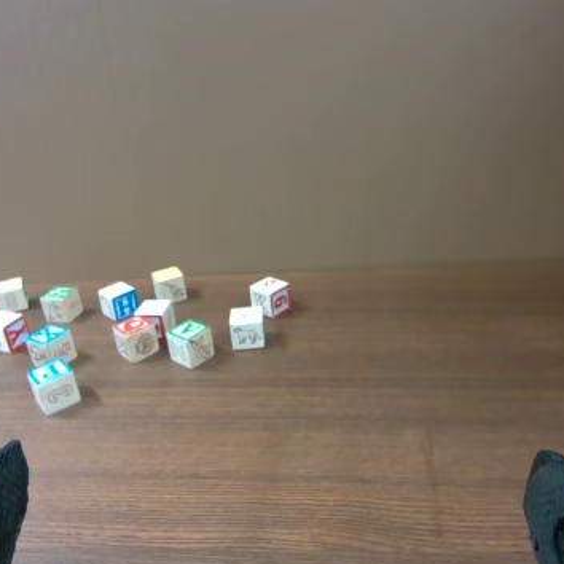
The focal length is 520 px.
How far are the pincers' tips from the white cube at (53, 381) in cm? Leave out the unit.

36.4

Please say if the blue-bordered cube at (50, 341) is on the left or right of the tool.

left

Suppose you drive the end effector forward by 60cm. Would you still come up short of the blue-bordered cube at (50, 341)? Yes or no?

No.

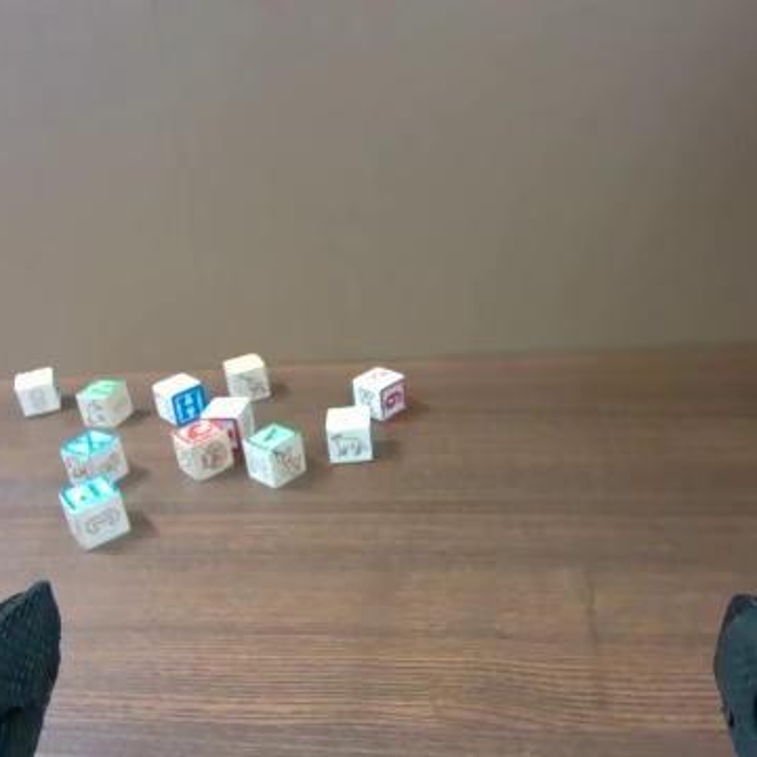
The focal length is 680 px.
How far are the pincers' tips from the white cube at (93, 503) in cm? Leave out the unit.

36.5

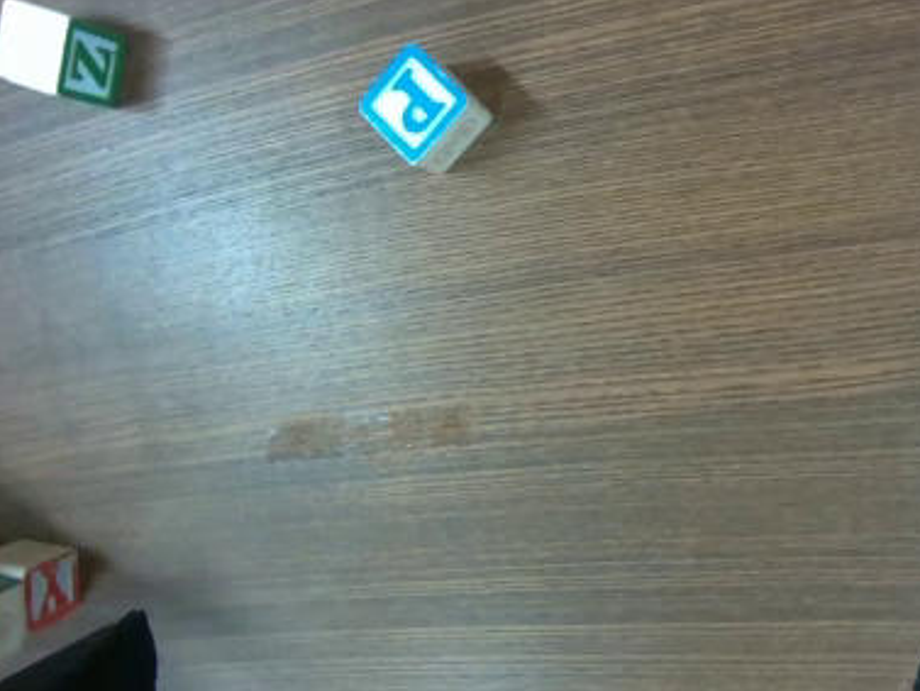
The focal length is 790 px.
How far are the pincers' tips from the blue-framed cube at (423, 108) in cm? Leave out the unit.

21.5

